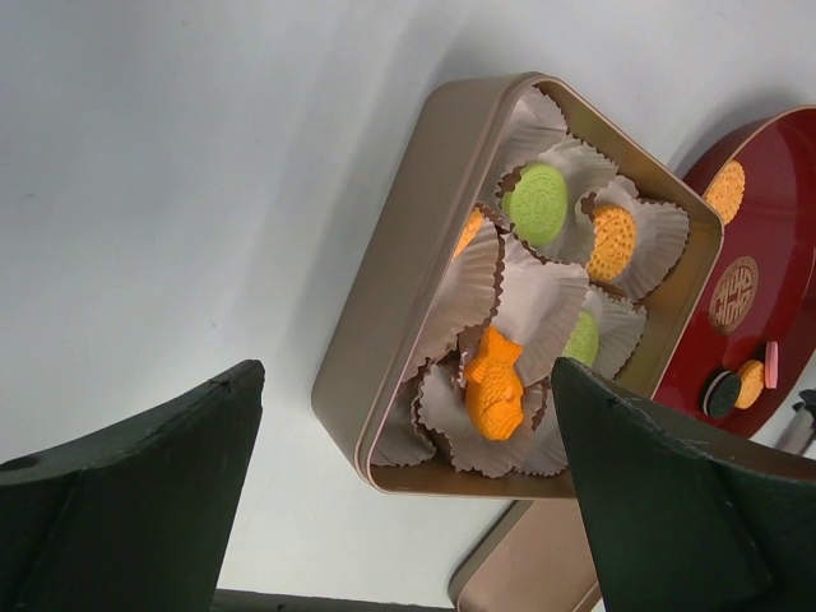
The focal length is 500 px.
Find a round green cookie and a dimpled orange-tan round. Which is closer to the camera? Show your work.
Round green cookie: at (533, 204), depth ≈ 26.4 cm
Dimpled orange-tan round: at (616, 230), depth ≈ 29.8 cm
Depths: 26.4 < 29.8
Closer to the camera: round green cookie
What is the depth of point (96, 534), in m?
0.071
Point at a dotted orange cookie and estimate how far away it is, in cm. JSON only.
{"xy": [752, 370], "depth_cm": 45.8}
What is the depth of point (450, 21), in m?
0.220
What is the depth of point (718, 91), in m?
0.332
